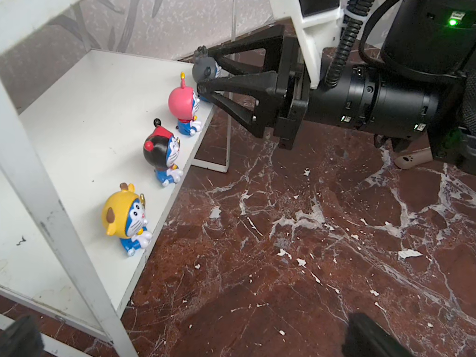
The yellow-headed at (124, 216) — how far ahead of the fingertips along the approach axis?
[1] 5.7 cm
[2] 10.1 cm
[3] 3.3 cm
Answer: [2] 10.1 cm
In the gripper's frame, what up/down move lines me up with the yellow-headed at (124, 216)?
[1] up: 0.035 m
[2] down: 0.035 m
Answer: [2] down: 0.035 m
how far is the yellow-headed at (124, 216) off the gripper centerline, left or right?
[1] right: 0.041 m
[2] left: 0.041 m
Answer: [2] left: 0.041 m
